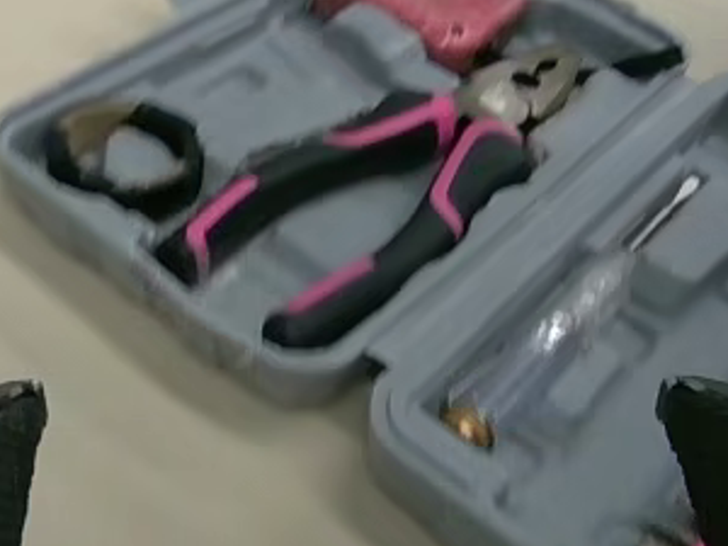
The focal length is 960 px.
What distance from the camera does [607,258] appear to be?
25.3 centimetres

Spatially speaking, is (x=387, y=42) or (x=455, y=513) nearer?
(x=455, y=513)

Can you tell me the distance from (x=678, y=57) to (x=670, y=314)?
3.95 inches

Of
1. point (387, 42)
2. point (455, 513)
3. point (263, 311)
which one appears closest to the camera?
point (455, 513)

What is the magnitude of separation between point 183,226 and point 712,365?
5.19 inches

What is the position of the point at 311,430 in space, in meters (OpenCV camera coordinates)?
(-0.012, 0.035, 0.209)

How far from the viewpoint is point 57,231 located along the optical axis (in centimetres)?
23.4

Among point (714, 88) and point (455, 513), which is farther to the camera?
point (714, 88)

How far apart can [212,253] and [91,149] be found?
0.051 m

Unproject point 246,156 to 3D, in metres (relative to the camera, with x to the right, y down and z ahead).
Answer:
(-0.032, -0.031, 0.256)

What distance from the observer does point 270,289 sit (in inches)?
9.00

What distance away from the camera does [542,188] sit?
26.3 cm

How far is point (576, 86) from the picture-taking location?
0.309 metres

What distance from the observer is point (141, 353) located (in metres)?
0.218

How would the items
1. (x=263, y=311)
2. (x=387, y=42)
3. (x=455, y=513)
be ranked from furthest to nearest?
(x=387, y=42) → (x=263, y=311) → (x=455, y=513)

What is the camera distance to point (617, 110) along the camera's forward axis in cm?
29.5

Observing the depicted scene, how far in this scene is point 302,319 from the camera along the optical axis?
0.214 meters

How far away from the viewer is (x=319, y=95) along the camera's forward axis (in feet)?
0.936

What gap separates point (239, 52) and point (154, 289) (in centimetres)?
10.8

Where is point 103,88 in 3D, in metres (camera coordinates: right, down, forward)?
(-0.074, -0.052, 0.269)

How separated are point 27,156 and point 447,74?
133 millimetres

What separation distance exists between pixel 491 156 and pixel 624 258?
45 millimetres

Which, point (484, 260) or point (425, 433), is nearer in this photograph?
point (425, 433)
